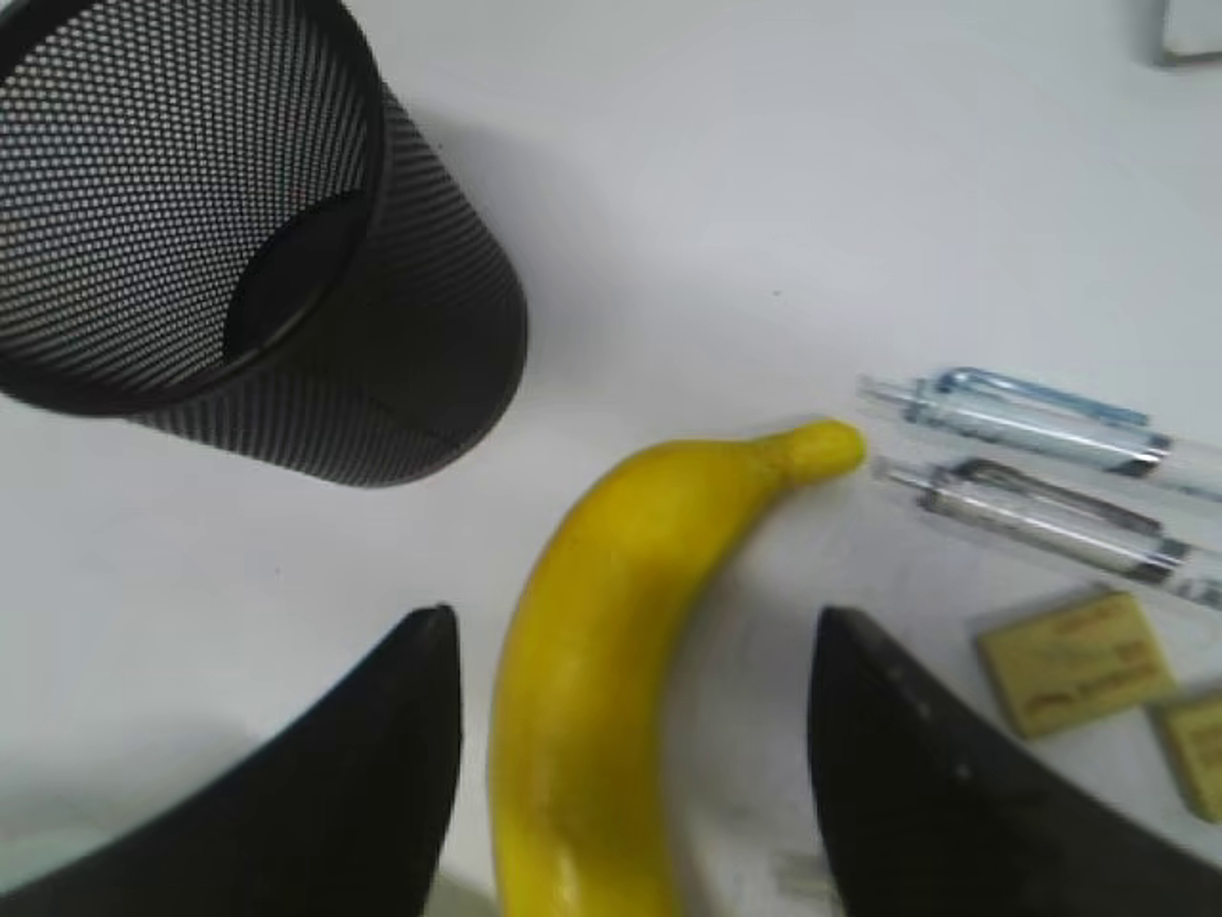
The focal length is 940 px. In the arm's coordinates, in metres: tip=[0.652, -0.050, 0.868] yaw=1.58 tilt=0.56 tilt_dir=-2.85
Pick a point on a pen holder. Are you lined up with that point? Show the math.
Pen holder: at (249, 268)
Where the gripper would land: (695, 651)
Offset right in the picture ≈ -0.112 m
Offset up in the picture ≈ 0.093 m
Picture right, in the arm's axes = (cos(yaw), sin(yaw)) = (cos(1.58), sin(1.58)) = (-0.009, 1.000)
Picture up, in the arm's axes = (-sin(yaw), cos(yaw)) = (-1.000, -0.009)
Move = offset right · picture right + offset up · picture up = -0.112 · (-0.009, 1.000) + 0.093 · (-1.000, -0.009) = (-0.092, -0.113) m
Goal = tip + move = (0.652, -0.050) + (-0.092, -0.113) = (0.560, -0.163) m
Distance to move = √((-0.092)² + (-0.113)²) = 0.146 m
Lined up (within 0.02 m)? 0.146 ≥ 0.02, so no
